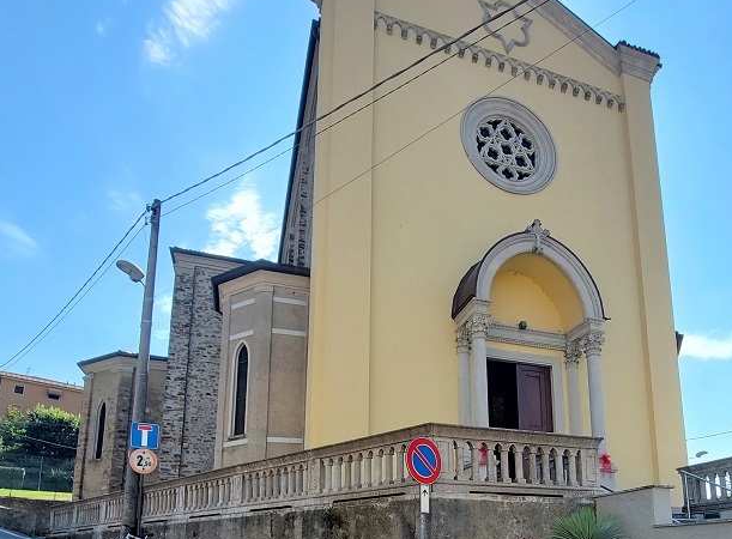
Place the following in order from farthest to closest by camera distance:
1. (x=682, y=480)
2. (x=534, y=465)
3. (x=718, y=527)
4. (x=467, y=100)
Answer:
1. (x=467, y=100)
2. (x=682, y=480)
3. (x=534, y=465)
4. (x=718, y=527)

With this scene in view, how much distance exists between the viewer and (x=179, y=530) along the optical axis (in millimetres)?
13080

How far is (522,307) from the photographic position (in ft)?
52.3

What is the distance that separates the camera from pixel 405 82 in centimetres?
1616

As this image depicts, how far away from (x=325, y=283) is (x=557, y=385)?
5482mm

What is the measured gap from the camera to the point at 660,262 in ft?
57.1

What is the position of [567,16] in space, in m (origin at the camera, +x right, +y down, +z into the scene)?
(5.00, -6.29, 18.62)

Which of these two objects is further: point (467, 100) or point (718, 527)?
point (467, 100)

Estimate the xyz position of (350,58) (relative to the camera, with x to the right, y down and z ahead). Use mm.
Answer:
(-315, -4341, 15592)

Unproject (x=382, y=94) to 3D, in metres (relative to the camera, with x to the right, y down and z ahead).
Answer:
(0.35, -3.66, 15.81)

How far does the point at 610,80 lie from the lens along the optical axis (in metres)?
19.1

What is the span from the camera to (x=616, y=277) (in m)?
17.0

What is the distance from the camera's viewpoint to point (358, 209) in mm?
14640

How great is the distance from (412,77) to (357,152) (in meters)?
2.48

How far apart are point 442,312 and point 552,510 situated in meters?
6.12

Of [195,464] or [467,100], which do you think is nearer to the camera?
[467,100]

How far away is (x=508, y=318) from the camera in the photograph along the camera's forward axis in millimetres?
15731

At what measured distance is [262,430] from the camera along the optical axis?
15.0 metres

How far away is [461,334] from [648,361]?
4774mm

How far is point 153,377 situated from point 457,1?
52.6 ft

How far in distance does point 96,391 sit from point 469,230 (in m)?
16.9

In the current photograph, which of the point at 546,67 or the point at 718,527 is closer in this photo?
the point at 718,527

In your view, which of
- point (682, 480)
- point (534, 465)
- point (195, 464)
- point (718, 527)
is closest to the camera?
point (718, 527)
